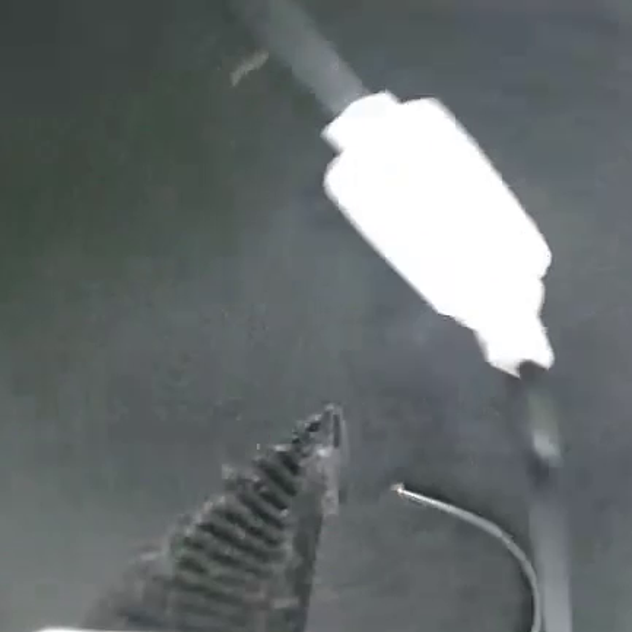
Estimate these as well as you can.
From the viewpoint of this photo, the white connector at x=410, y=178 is 173 millimetres away.
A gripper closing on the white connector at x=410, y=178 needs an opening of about 37 millimetres.
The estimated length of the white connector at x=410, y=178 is 86 millimetres.
